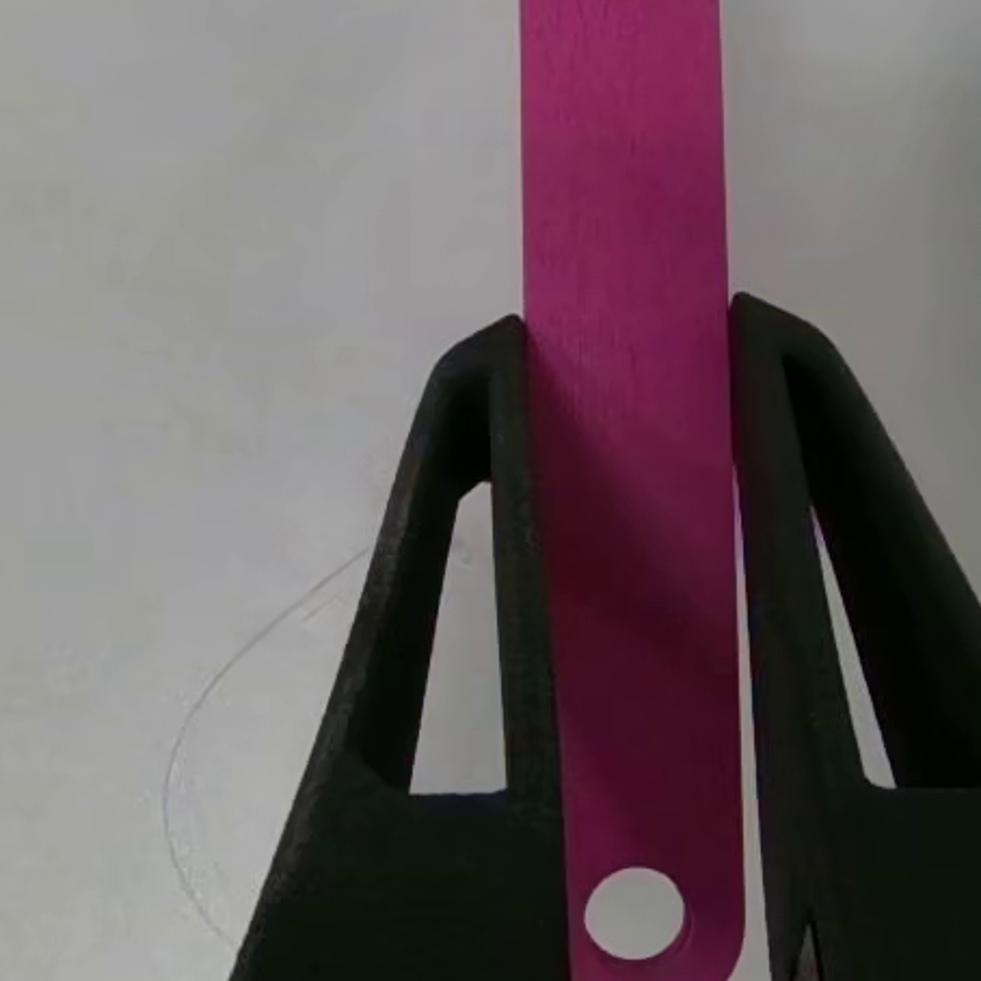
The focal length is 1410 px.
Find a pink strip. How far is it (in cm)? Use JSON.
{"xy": [625, 167], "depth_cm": 12.7}
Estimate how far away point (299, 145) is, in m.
0.194
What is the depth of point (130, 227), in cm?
19.4
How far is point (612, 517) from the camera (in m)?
0.127
